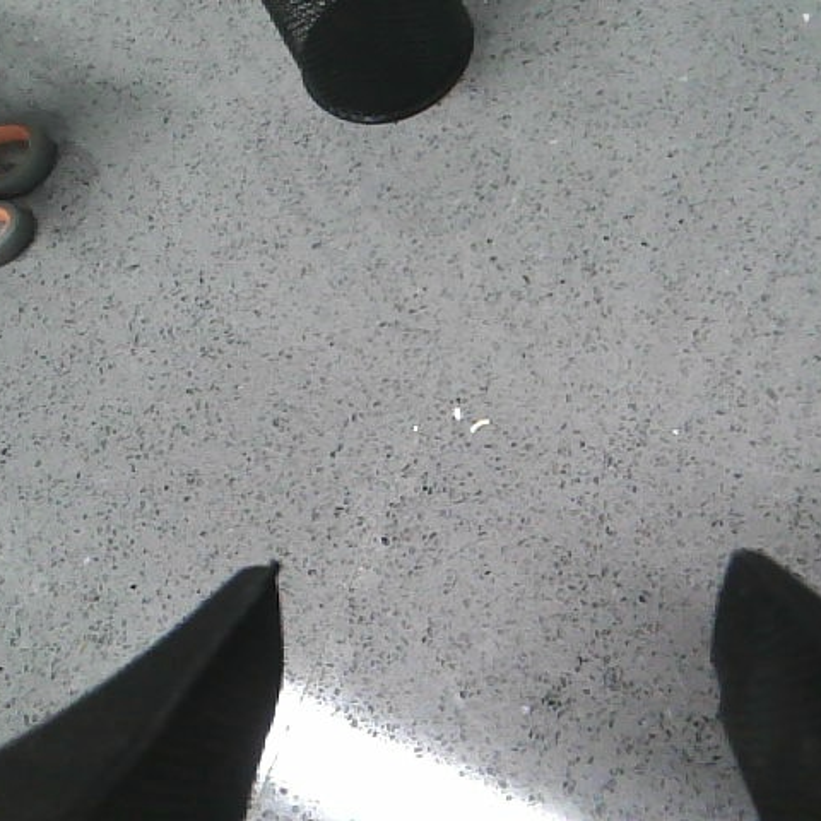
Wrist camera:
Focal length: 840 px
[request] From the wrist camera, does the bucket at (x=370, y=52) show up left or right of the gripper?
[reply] left
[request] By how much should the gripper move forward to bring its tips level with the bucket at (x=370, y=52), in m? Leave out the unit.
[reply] 0.300
